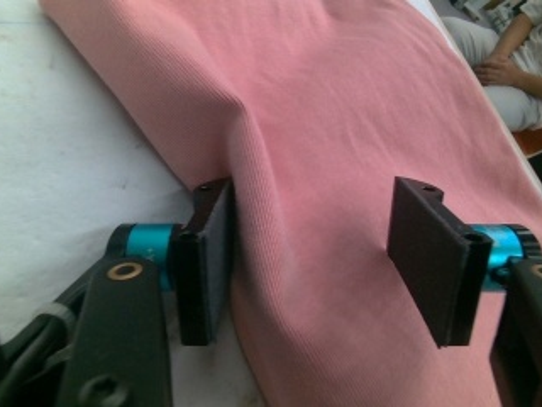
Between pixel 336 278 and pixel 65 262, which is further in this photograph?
pixel 336 278

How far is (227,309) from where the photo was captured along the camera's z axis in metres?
0.09

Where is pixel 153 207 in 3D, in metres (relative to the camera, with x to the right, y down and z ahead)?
(-0.032, 0.001, 0.100)

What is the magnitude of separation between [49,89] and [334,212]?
0.09 meters

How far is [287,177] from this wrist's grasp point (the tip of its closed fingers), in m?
0.01

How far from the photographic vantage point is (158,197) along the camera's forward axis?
102 mm

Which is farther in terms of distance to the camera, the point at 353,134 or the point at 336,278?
the point at 353,134

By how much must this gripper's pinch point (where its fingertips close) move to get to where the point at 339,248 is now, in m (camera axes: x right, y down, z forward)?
(0.008, 0.012, 0.002)

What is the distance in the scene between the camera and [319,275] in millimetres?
103

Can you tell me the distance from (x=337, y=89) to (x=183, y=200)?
0.347ft

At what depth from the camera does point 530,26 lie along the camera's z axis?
130.1 centimetres

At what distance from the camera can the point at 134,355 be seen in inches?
1.94

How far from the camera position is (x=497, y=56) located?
4.194 ft

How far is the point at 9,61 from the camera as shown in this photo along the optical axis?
0.301 feet

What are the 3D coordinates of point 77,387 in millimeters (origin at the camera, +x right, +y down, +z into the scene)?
(-24, 23, 45)

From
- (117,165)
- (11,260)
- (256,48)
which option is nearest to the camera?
(11,260)

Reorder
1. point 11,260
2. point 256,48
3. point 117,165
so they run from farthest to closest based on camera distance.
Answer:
1. point 256,48
2. point 117,165
3. point 11,260

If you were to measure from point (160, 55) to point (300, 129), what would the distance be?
61 millimetres

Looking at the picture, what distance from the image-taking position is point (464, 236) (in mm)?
74

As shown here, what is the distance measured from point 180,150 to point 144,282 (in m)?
0.04

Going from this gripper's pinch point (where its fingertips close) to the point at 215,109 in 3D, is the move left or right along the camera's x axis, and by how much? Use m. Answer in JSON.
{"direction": "left", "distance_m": 0.027}

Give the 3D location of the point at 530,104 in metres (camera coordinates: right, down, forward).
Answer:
(0.923, -0.352, 1.268)

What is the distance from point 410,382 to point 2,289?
0.10 m

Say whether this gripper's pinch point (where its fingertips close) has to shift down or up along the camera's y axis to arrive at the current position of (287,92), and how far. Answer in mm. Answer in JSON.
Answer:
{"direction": "up", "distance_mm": 45}

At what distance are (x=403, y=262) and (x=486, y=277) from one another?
2.5cm

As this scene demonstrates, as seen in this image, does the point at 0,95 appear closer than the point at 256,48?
Yes

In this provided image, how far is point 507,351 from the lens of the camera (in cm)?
7.0
